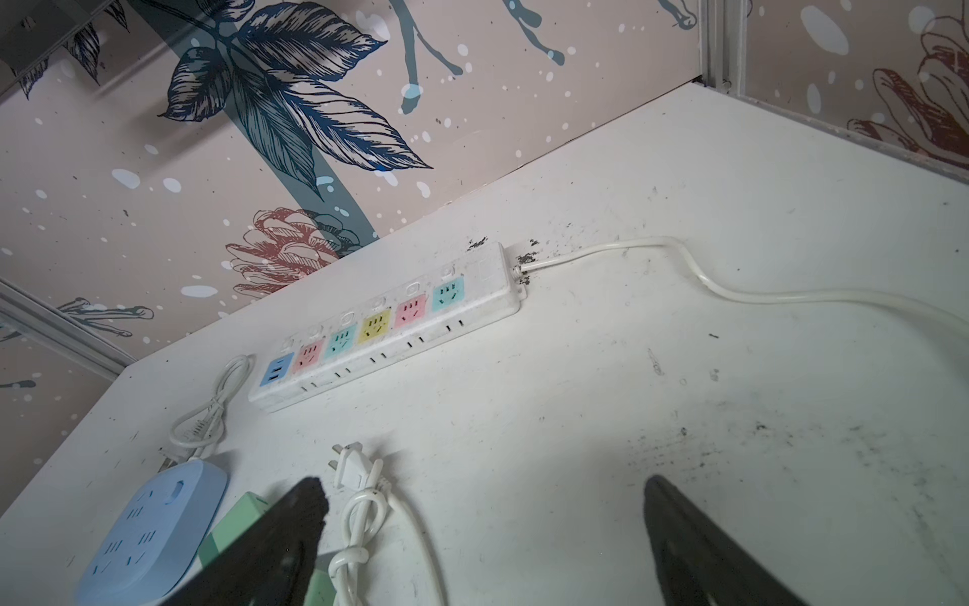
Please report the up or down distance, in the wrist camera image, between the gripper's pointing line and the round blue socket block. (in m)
Down: 0.207 m.
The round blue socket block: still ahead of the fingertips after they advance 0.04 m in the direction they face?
Yes.
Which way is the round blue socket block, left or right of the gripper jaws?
Left.
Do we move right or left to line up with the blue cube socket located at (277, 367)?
Left.
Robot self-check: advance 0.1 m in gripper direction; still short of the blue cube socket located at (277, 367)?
Yes.
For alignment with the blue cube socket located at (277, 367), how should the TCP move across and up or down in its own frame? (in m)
Left: 0.221 m; down: 0.144 m.
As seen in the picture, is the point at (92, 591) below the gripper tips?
Yes.
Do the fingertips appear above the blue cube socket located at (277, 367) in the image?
No.
